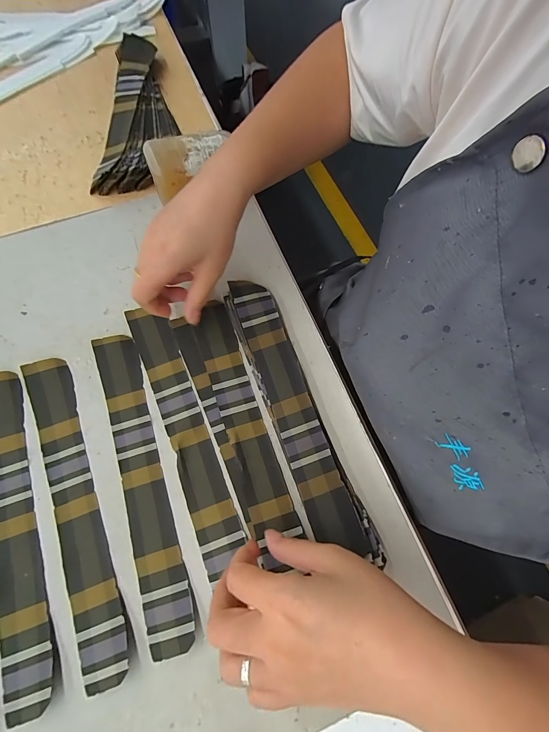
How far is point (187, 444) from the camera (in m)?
0.276
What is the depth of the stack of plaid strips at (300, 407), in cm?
28.1
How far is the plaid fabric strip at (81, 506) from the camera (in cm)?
26.1
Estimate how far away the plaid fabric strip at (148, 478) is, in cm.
26.9
